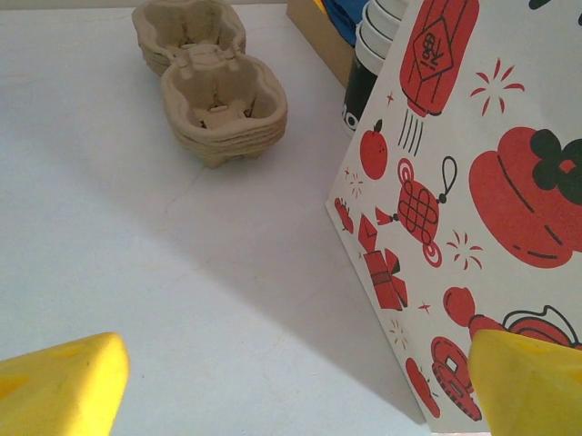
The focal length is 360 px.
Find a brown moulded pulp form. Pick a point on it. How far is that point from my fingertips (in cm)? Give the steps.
Where the fingertips would meet: pixel (297, 350), depth: about 9.4 cm
Brown moulded pulp form: pixel (168, 26), depth: about 39.0 cm
Forward = object depth - fingertip depth = 39.0 - 9.4 = 29.6 cm
Right of the fingertips: about -13.7 cm
Down from the fingertips: about -24.5 cm
Total distance = sqrt(forward^2 + right^2 + down^2) = sqrt(29.6^2 + (-13.7)^2 + (-24.5)^2) = 40.8 cm
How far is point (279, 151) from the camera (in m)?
0.383
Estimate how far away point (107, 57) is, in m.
0.425
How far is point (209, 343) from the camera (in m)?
0.271
